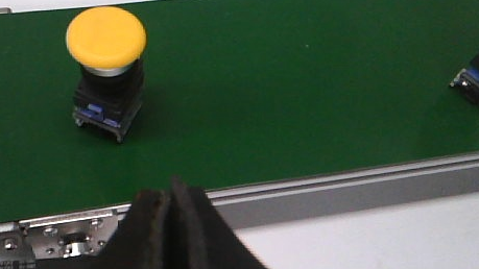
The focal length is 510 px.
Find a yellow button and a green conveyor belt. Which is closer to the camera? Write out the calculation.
Yellow button: at (106, 39), depth ~ 23.8 cm
Green conveyor belt: at (294, 81), depth ~ 33.2 cm
Depths: 23.8 < 33.2
Closer: yellow button
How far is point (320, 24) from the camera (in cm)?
36.0
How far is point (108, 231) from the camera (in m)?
0.300
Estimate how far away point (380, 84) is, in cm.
33.5
